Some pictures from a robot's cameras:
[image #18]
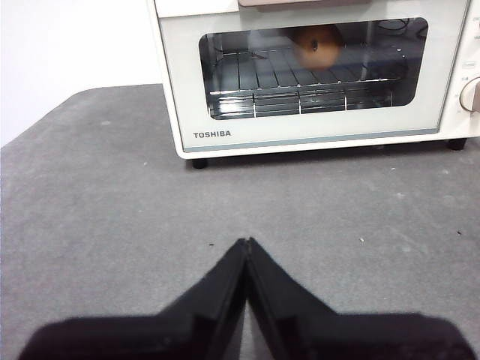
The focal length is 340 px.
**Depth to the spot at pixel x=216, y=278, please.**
roughly 9.7 cm

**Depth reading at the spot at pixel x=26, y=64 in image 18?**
roughly 74.1 cm

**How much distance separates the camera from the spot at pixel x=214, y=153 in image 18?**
roughly 39.2 cm

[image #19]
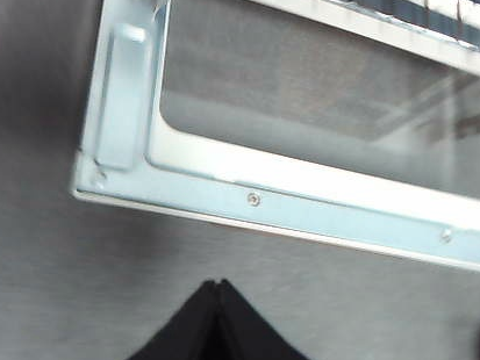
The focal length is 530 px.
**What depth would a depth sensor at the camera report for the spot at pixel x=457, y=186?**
roughly 38.9 cm

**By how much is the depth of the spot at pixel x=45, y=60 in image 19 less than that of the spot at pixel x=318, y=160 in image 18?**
14.5 cm

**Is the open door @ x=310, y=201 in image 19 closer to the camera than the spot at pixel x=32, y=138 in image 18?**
yes

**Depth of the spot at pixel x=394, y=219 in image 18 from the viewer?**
roughly 31.9 cm

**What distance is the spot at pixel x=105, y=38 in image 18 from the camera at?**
roughly 72.6 cm

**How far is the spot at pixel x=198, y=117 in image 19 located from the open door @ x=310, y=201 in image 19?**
roughly 8.7 cm

